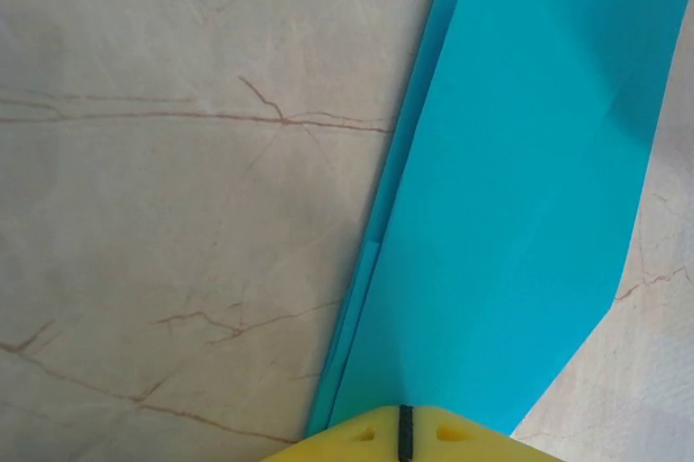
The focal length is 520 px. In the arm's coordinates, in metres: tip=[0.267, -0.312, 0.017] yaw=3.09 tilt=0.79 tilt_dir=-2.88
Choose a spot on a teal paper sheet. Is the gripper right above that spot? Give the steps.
Teal paper sheet: pixel (529, 117)
Going straight down, the gripper lands at: (393, 430)
Error right in the picture: about 0.034 m
Error up in the picture: about 0.057 m
Picture right, in the arm's axes = (cos(yaw), sin(yaw)) = (cos(3.09), sin(3.09)) = (-0.999, 0.052)
Picture up, in the arm's axes = (-sin(yaw), cos(yaw)) = (-0.052, -0.999)
Move = error right * picture right + error up * picture up = 0.034 * (-0.999, 0.052) + 0.057 * (-0.052, -0.999) = (-0.037, -0.055) m
New position = tip + move = (0.267, -0.312) + (-0.037, -0.055) = (0.230, -0.367) m
Distance to move = sqrt((-0.037)^2 + (-0.055)^2) = 0.066 m
Lined up (within 0.02 m)? 0.066 >= 0.02, so no
